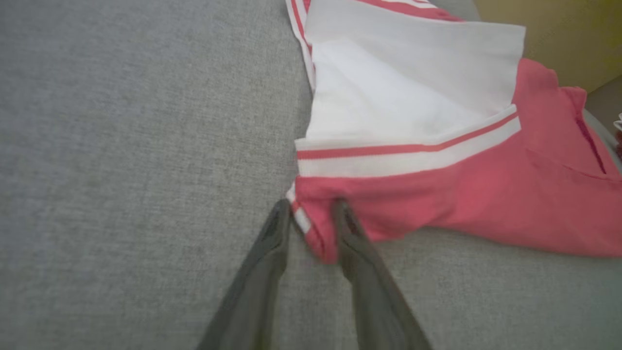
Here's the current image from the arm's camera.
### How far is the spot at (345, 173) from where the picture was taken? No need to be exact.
Roughly 10 cm.

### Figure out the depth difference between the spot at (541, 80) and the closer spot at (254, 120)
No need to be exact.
Roughly 15 cm.

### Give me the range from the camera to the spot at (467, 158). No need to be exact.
Roughly 13 cm.

